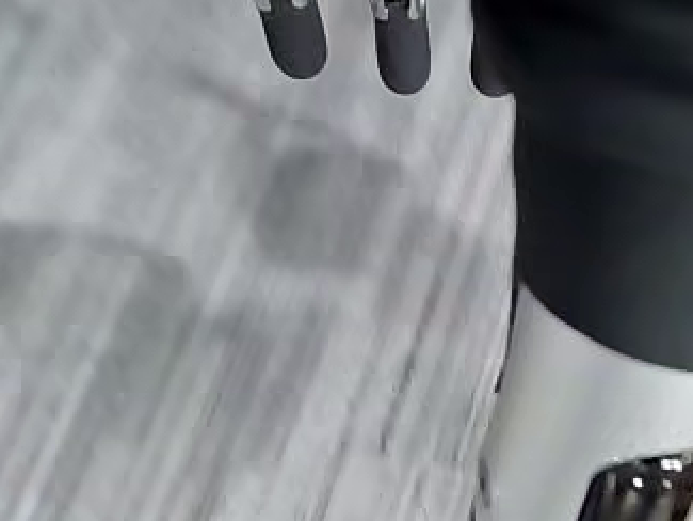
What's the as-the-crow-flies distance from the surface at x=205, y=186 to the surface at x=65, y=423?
The surface at x=65, y=423 lies at a distance from the surface at x=205, y=186 of about 22.5 cm.
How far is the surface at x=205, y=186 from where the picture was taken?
The picture puts the surface at x=205, y=186 at a depth of 61.0 cm.
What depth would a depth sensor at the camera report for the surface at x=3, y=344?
The camera sees the surface at x=3, y=344 at a depth of 59.5 cm.
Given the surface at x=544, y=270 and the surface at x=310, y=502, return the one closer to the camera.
Of the surface at x=544, y=270 and the surface at x=310, y=502, nearest the camera position is the surface at x=544, y=270.
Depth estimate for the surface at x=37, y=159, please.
Looking through the camera, the surface at x=37, y=159 is about 60.4 cm away.
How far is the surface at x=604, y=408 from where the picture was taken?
From the lens, the surface at x=604, y=408 is about 8.4 cm away.
